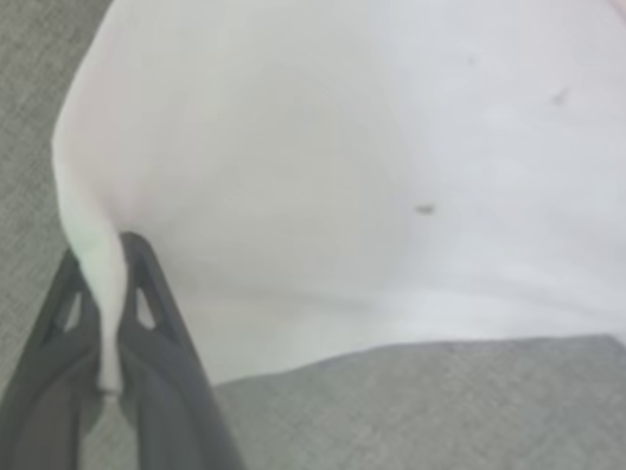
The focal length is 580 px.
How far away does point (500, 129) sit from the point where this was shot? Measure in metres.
0.125
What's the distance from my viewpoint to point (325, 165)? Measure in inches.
4.7
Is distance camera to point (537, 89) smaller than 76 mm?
no
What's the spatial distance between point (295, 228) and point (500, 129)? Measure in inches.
1.7
